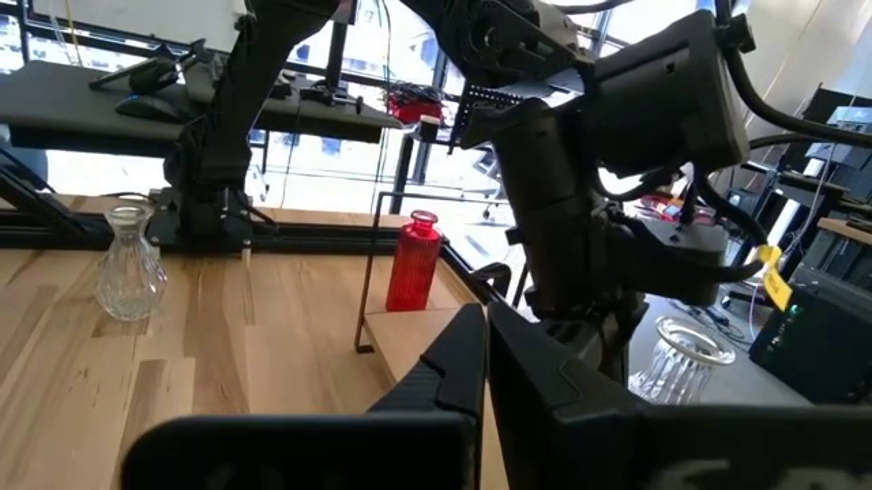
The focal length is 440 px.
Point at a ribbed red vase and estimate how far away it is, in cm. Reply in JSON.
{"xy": [416, 257], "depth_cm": 53.8}
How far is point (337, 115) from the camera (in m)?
1.01
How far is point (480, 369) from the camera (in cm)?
7.1
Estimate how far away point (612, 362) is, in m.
0.26
